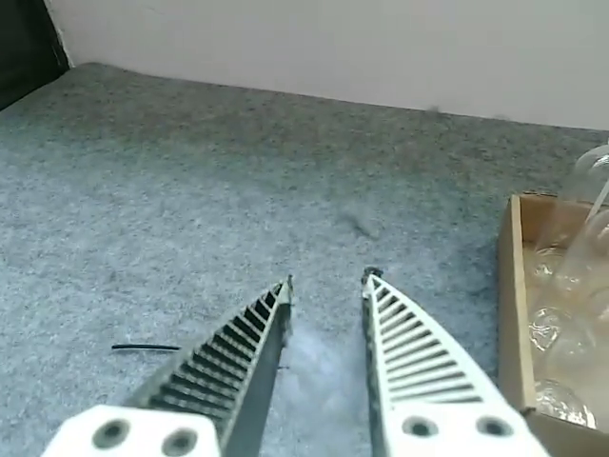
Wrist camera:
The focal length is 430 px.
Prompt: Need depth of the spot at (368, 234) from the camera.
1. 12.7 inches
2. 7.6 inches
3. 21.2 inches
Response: 1

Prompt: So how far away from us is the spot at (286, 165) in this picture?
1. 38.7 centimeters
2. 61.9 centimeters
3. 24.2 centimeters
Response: 1

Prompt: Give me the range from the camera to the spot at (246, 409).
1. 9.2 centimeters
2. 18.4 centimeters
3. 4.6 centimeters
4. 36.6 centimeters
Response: 1

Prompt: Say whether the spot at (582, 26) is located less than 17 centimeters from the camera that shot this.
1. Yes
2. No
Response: 2

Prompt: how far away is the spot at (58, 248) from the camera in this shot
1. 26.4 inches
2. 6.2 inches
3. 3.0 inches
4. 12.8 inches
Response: 4

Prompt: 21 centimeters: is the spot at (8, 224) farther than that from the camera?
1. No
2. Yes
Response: 2

